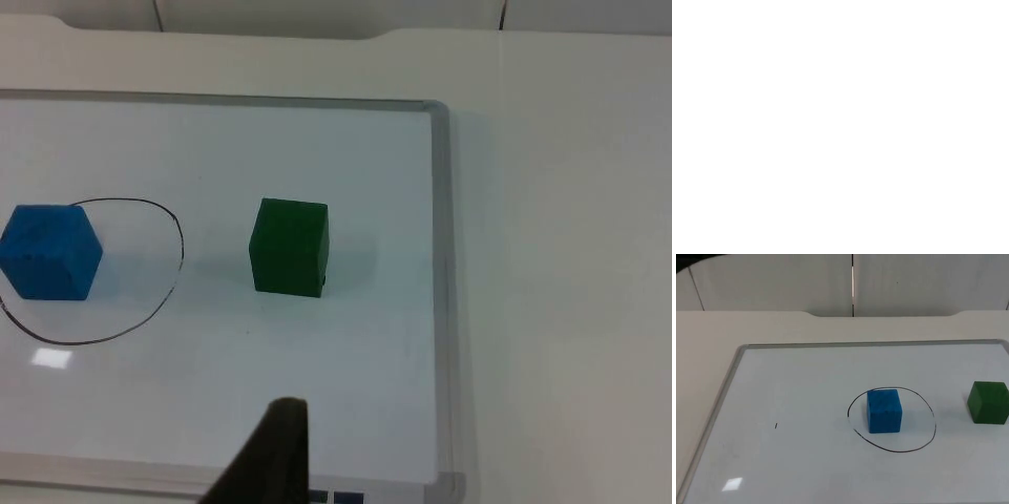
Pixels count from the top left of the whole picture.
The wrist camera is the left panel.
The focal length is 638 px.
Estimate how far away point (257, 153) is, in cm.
57.9
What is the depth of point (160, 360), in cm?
44.3
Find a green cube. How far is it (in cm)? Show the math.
Pixel: (291, 249)
Opposite edges: (284, 293), (293, 201)
Size in the image = √((293 - 284)² + (293 - 201)²) = 92 px
Actual size ≈ 6.8 cm
Distance from the camera = focal length × actual size / size in the image = 638 × 6.8 / 92 = 47.2 cm
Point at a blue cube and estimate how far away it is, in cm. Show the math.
Pixel: (49, 253)
Opposite edges: (51, 205), (51, 299)
Size in the image = 299 - 205 = 94 px
Actual size ≈ 6.9 cm
Distance from the camera = focal length × actual size / size in the image = 638 × 6.9 / 94 = 46.8 cm
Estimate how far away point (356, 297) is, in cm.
47.0
